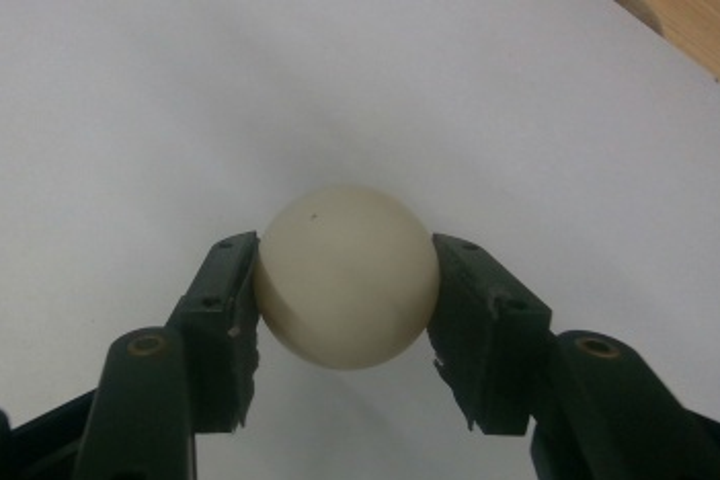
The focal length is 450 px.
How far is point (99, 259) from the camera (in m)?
0.175
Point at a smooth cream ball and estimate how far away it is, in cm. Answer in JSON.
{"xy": [345, 271], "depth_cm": 7.9}
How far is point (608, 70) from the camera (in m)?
0.214
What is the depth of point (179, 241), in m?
0.179
